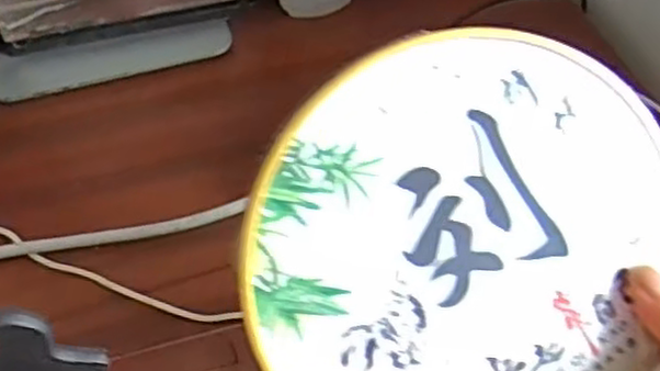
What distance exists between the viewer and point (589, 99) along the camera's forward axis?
329 millimetres

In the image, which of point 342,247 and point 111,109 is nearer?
point 342,247

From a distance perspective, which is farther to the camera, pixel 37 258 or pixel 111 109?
pixel 111 109

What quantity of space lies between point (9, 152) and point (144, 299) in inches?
6.47

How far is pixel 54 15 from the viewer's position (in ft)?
2.449

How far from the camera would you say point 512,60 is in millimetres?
321

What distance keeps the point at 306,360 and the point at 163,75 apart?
31.0cm

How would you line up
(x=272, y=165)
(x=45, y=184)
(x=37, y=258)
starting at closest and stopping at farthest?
1. (x=272, y=165)
2. (x=37, y=258)
3. (x=45, y=184)

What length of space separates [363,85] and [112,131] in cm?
28.2

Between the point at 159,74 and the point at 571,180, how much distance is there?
1.104ft

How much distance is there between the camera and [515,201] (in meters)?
0.331

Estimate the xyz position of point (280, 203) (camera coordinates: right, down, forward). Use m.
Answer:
(-0.020, 0.007, 0.313)

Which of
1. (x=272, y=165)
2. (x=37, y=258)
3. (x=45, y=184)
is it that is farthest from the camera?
(x=45, y=184)

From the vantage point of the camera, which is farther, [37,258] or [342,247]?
[37,258]

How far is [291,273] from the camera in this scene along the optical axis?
0.318m

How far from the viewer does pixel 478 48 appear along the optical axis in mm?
316

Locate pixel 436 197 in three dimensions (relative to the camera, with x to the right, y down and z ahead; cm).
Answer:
(4.4, 0.5, 32.3)

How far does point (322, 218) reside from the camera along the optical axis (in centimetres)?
31.8

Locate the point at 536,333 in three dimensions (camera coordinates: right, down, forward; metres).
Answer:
(0.091, 0.065, 0.341)

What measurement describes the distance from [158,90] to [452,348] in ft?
1.045

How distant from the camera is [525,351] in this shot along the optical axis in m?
0.341

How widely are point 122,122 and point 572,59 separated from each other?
1.082 feet

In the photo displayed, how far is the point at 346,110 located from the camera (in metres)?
0.314
